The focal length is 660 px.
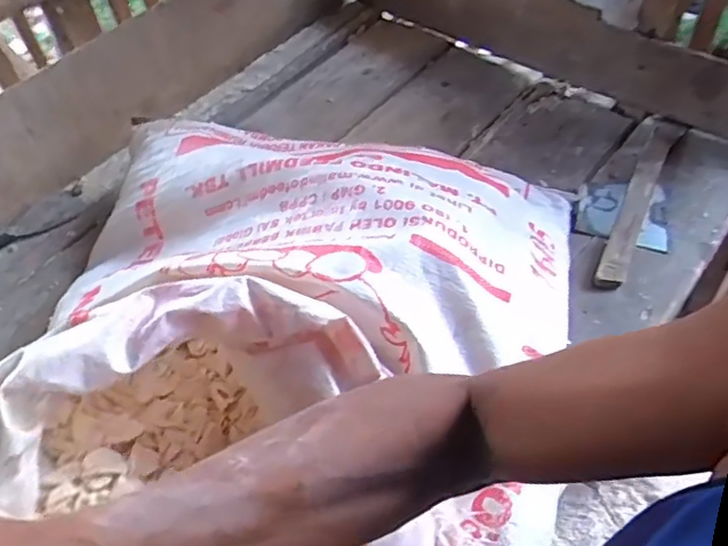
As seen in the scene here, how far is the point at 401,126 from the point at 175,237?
0.393 meters

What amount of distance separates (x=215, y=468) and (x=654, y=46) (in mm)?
776

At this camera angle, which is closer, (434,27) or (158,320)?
(158,320)

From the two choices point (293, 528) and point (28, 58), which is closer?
point (293, 528)

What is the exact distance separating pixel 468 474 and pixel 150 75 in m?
0.830

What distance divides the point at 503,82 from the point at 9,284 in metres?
0.754

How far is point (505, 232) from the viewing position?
657mm

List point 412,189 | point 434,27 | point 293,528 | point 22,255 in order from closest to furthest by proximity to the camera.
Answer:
1. point 293,528
2. point 412,189
3. point 22,255
4. point 434,27

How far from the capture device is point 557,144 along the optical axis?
2.905 feet

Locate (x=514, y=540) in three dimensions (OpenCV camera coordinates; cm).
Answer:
(11.1, 19.6, 48.2)

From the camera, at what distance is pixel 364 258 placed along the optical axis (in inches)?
22.10

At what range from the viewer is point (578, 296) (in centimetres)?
71.3

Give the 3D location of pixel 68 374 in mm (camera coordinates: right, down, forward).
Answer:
(-215, 74, 479)

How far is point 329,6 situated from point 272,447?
3.381ft

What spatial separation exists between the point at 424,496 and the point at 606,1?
711mm

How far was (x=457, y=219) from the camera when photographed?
2.045 ft

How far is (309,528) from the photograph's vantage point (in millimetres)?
319

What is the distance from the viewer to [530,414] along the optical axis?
0.317m

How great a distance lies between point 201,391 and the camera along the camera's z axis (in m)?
0.674

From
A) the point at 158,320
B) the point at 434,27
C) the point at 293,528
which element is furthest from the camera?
the point at 434,27

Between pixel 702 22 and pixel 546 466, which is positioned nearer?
pixel 546 466

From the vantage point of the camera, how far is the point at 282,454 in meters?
0.316

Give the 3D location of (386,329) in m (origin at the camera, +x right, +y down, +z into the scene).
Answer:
(0.019, 0.047, 0.547)
